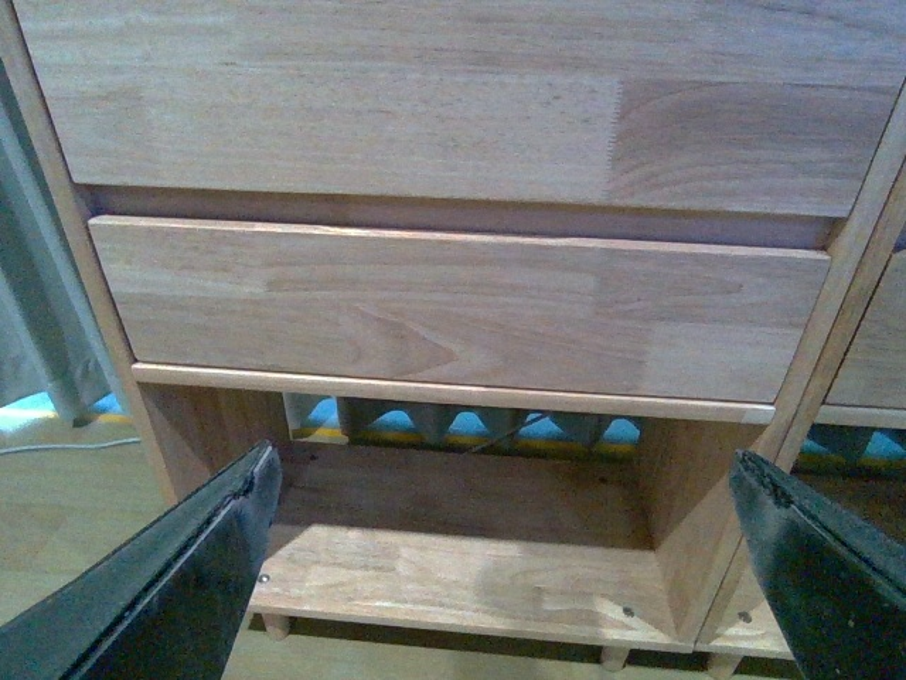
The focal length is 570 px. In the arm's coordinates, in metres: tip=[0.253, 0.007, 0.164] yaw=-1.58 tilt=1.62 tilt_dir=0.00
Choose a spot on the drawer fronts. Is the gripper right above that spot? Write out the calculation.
Drawer fronts: pixel (453, 303)
Spot straight below the gripper: below the picture
Error right in the picture ≈ -0.006 m
Error up in the picture ≈ 0.317 m
Picture right, in the arm's axes = (cos(yaw), sin(yaw)) = (cos(-1.58), sin(-1.58)) = (-0.009, -1.000)
Picture up, in the arm's axes = (-sin(yaw), cos(yaw)) = (1.000, -0.009)
Move = error right * picture right + error up * picture up = -0.006 * (-0.009, -1.000) + 0.317 * (1.000, -0.009) = (0.317, 0.003) m
Goal = tip + move = (0.253, 0.007) + (0.317, 0.003) = (0.570, 0.010) m
Length of the move = sqrt(0.317^2 + 0.003^2) = 0.317 m
Lined up (within 0.02 m)? 0.317 >= 0.02, so no
